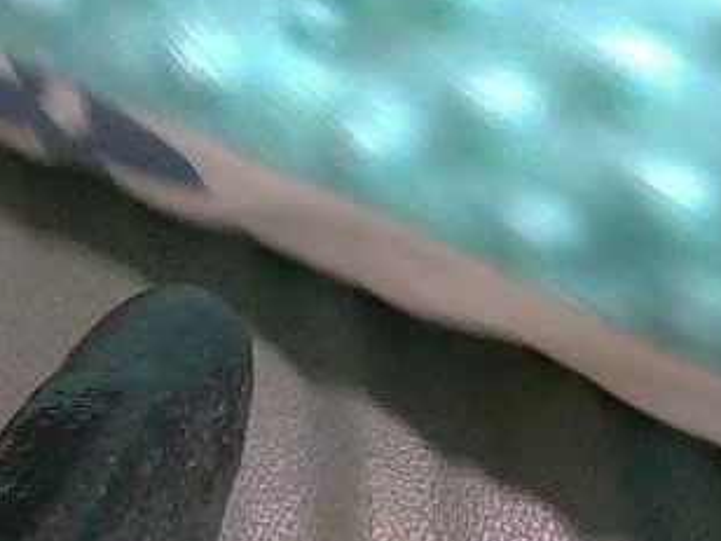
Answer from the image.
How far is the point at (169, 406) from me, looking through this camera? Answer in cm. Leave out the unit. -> 7.8
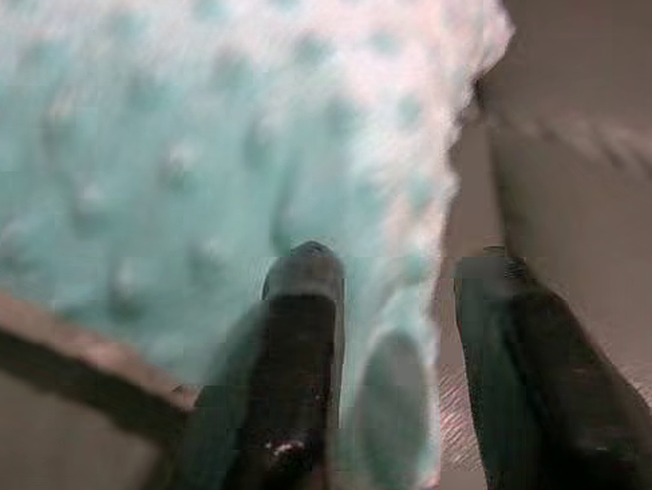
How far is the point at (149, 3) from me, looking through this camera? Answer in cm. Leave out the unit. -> 14.0
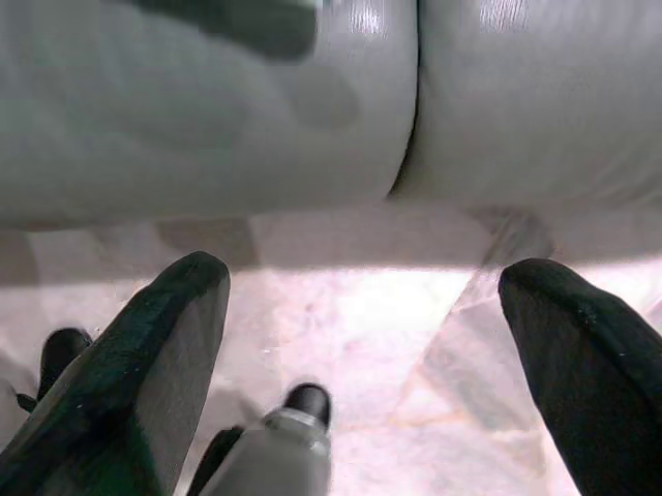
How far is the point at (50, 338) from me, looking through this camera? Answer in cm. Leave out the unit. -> 61.3
